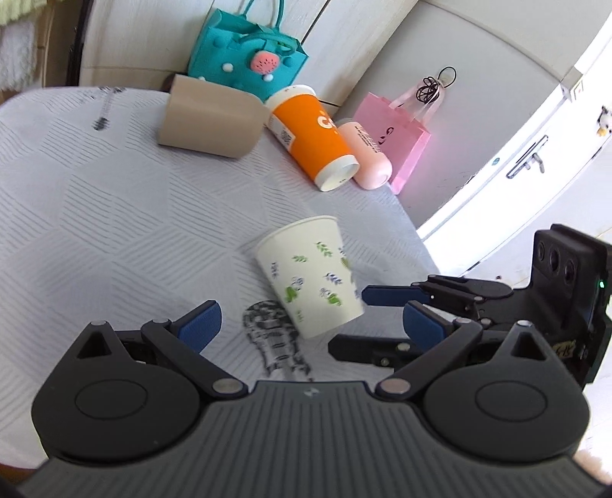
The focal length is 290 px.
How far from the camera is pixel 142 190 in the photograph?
218 millimetres

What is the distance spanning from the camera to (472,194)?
2.704 feet

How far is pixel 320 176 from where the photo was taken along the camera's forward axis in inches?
13.12

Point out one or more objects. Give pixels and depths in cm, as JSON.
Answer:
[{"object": "white paper cup", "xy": [312, 276], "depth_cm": 19.9}, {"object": "pink bag", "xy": [394, 130], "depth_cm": 89.4}, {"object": "patterned tablecloth", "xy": [114, 199], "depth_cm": 19.7}]

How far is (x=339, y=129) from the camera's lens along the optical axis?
415 millimetres

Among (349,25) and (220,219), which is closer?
(220,219)

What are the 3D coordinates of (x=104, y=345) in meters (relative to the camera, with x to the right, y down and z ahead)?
(-0.066, 0.035, 0.070)

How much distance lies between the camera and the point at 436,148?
842 mm

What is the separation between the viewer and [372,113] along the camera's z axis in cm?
94.5

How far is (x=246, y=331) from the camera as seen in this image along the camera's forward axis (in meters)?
0.20

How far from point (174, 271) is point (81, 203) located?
0.337ft

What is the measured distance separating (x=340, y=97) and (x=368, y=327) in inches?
43.92

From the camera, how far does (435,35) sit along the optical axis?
788mm

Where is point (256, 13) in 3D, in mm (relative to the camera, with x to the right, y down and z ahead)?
(-154, -667, 648)

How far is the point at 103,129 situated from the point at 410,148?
0.83 metres

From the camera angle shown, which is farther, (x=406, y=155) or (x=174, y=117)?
(x=406, y=155)

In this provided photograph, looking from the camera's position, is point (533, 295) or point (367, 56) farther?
point (367, 56)

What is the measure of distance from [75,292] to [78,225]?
0.186ft
